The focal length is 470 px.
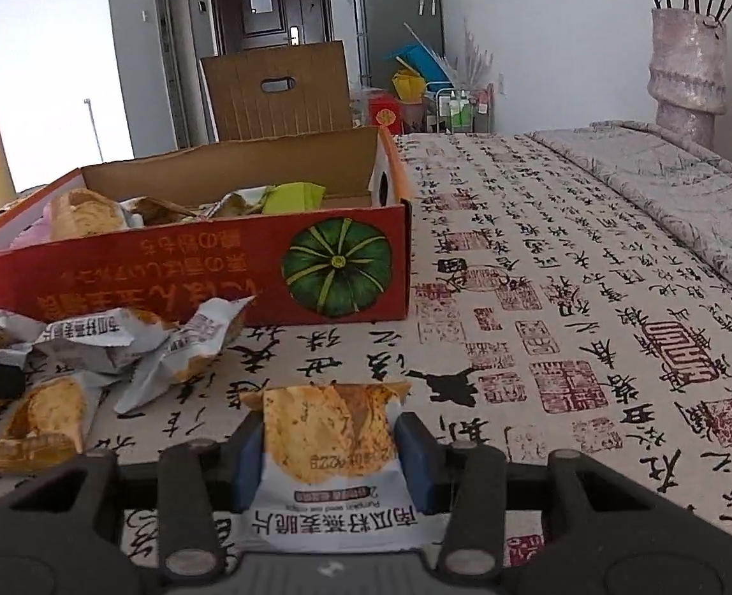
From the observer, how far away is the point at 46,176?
8.401 feet

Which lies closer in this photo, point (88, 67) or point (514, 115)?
point (514, 115)

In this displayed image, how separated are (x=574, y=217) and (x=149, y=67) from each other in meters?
3.275

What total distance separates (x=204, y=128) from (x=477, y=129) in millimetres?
2738

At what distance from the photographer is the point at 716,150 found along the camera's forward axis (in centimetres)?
56.8

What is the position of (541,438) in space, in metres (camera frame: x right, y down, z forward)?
(0.076, 0.059, 0.187)

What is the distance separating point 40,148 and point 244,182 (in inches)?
116.34

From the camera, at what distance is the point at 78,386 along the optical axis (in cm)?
20.0

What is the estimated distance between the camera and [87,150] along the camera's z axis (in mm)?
2513

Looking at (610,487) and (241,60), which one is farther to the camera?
(241,60)

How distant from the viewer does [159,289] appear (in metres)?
0.254

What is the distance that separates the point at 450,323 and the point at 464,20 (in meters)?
2.454

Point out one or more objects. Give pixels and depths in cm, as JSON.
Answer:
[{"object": "box", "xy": [179, 278], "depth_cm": 25.0}, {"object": "orange-and-white snack pack", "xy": [328, 444], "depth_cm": 12.8}]

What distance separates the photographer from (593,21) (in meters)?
0.961

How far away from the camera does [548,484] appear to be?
0.082 meters

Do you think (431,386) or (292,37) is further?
(292,37)

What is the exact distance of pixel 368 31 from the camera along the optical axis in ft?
8.910

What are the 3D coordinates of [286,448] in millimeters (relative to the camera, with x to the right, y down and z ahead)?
(-22, 41, 125)
